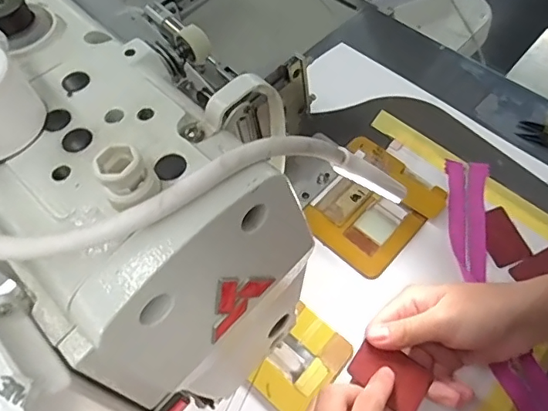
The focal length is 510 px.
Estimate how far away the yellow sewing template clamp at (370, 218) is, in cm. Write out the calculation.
Edges: (404, 164), (339, 257)
Real size ≈ 10.6 cm
Apparent size = √((404 - 339)² + (257 - 164)²) = 113 px
Distance = focal length × real size / apparent size = 510 × 10.6 / 113 = 47.8 cm
